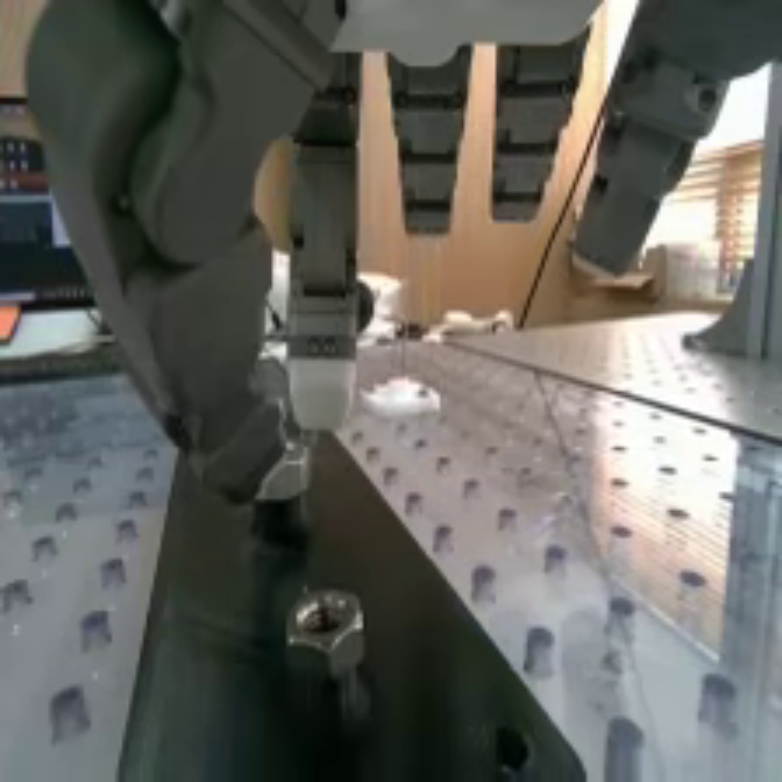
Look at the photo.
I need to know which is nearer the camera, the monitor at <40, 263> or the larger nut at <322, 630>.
The larger nut.
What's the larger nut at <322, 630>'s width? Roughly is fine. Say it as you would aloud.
Twelve millimetres.
